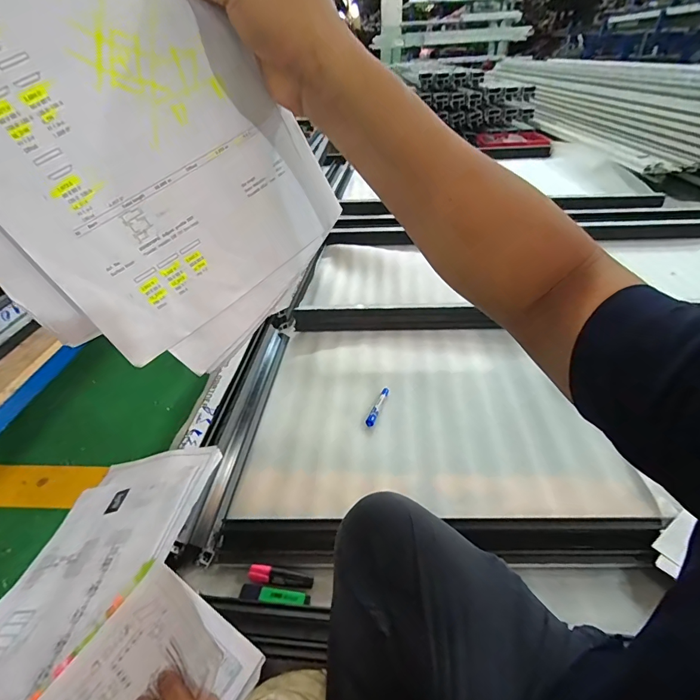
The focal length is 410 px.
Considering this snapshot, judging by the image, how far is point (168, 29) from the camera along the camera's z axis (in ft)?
0.884

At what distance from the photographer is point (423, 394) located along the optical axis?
1031 millimetres

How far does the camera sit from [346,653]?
1.556 feet

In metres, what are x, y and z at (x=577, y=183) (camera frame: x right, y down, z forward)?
(1.341, -0.985, 2.403)

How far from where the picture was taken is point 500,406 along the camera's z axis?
100.5 cm

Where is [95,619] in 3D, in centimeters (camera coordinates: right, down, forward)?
(-35.7, 37.7, 57.0)

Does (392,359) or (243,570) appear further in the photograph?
(392,359)

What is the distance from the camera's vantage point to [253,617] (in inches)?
24.63

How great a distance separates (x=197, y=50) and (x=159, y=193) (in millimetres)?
100

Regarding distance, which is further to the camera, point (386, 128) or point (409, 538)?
point (409, 538)

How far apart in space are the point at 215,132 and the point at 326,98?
8.7cm

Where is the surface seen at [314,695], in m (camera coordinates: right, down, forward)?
(-0.044, 0.428, 0.505)

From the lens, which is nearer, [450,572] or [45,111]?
[45,111]

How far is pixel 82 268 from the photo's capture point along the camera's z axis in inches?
11.14

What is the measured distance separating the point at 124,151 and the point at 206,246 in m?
0.080

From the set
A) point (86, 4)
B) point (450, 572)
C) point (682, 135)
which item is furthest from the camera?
point (682, 135)

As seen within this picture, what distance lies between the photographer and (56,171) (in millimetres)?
261

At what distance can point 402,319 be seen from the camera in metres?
1.210

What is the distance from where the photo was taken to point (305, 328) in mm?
1268

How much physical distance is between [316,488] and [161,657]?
0.381 metres

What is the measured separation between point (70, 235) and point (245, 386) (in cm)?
79.7

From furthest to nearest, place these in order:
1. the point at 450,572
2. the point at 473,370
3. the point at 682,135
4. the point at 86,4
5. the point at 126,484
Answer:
the point at 682,135, the point at 473,370, the point at 126,484, the point at 450,572, the point at 86,4

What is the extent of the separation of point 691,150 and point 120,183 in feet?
9.028
